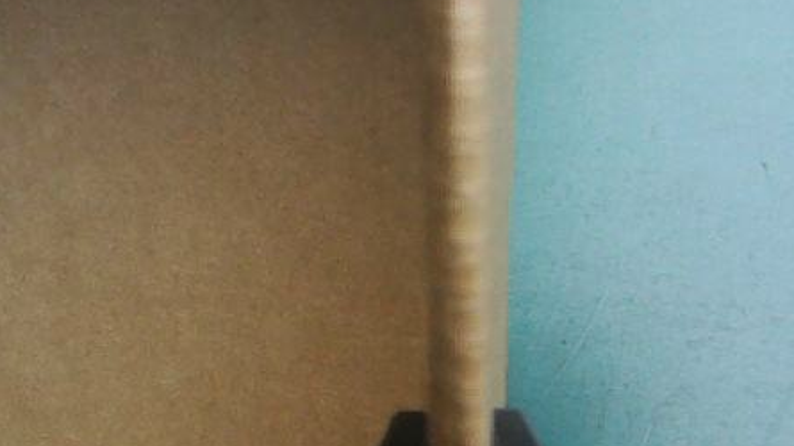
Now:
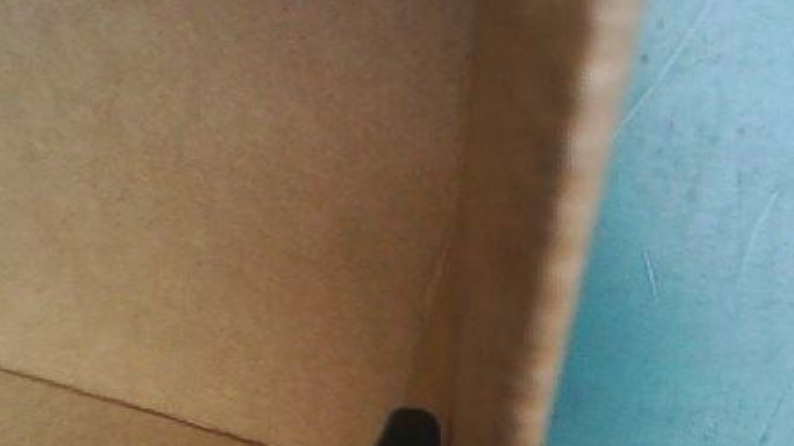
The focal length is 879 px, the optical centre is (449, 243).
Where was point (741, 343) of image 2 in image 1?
out of view
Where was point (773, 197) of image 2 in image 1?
[650, 426]
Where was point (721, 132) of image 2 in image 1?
[614, 386]
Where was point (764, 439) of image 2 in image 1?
out of view
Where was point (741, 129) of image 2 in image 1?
[626, 384]
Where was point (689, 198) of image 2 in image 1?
[597, 429]
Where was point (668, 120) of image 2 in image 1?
[580, 379]
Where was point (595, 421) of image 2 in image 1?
out of view
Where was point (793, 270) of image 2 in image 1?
out of view
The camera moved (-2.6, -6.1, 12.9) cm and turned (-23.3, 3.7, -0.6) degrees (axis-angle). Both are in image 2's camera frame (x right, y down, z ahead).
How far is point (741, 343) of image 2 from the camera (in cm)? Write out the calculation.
Same point in image 1: out of view, so can't triangulate
Depth: about 23.0 cm
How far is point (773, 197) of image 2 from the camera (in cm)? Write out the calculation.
Same point in image 1: (650, 426)
Lens distortion: small
With the camera's turn undone = (650, 426) rotated by (23.3, -3.7, 0.6) degrees = (590, 65)
Parallax in x = 590 - 773 = -183 px
Pixels from centre = 590 - 449 = 141 px
Depth = (focal length * move right - pixels from centre * move ahead) / parallax = (879 * (-2.6) - 141 * 12.9) / (-183) = (-2285.4 - 1818.9) / (-183) = -4104.3 / (-183) = 22.4 cm
